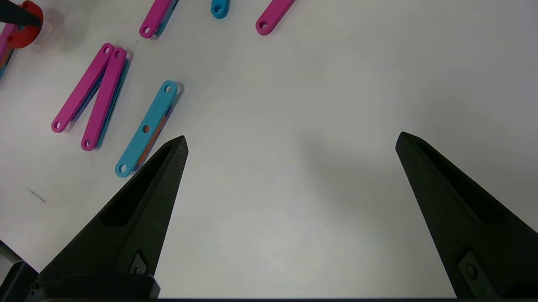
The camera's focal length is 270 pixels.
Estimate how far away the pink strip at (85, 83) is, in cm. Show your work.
Actual size ≈ 12.9 cm
Endpoints: (55, 131), (112, 44)
Size in the image = √((112 − 55)² + (131 − 44)²) = 104 px
Depth = focal length × actual size ÷ size in the image = 270 × 12.9 ÷ 104 = 33.5 cm
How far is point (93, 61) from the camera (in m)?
0.332
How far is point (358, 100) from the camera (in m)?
0.251
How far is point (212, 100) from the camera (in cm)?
29.3
